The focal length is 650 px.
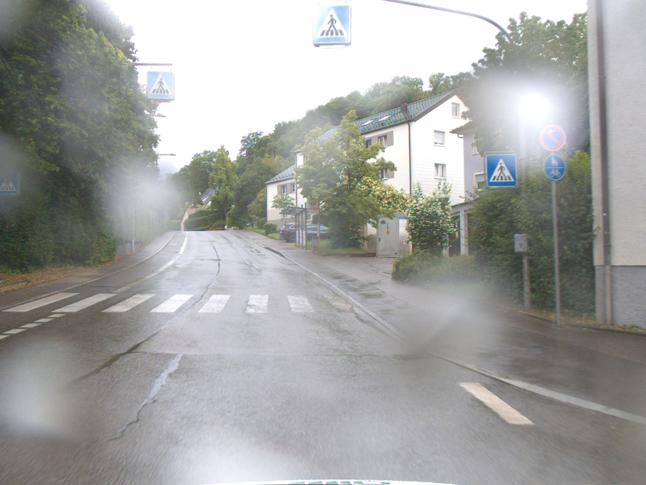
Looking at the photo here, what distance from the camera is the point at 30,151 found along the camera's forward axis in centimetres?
1714

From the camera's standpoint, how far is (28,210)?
19.3 metres

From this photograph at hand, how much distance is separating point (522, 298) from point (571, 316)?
1993mm

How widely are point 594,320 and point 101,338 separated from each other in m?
7.70

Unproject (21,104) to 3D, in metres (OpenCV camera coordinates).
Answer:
(-7.21, -3.15, 15.40)

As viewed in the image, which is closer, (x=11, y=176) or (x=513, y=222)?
(x=513, y=222)

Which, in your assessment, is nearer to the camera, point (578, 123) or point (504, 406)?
point (504, 406)

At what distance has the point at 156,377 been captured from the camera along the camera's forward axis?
7278mm

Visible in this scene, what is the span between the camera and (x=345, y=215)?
41337mm

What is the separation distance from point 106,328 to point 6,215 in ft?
32.5

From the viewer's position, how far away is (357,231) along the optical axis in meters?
42.8

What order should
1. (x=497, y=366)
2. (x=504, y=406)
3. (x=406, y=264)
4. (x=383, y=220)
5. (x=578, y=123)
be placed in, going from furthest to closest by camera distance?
1. (x=383, y=220)
2. (x=406, y=264)
3. (x=578, y=123)
4. (x=497, y=366)
5. (x=504, y=406)

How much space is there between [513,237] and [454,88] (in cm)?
305

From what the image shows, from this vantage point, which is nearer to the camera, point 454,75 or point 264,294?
point 454,75

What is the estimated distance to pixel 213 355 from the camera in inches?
336

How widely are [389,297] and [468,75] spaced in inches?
232

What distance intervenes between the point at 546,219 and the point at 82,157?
15011mm

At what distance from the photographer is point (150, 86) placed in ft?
59.9

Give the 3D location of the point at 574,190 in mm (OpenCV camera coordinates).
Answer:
(4382, -853, 11460)

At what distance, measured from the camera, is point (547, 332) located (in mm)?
10283

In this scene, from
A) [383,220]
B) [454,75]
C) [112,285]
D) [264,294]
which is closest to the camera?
[454,75]

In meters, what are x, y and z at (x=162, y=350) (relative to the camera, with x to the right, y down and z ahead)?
(-2.20, 1.41, 8.90)

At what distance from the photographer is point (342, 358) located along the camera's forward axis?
8.50 metres
